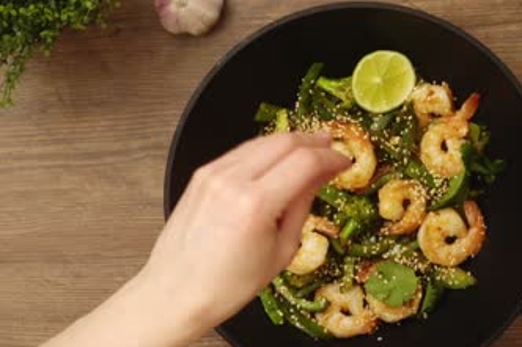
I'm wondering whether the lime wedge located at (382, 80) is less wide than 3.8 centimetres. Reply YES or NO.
NO
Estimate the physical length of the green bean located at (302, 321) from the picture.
Probably 4.5 centimetres.
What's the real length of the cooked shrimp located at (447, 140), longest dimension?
Probably 6.3 centimetres.
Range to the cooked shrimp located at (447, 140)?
Somewhere near 95.2 centimetres.
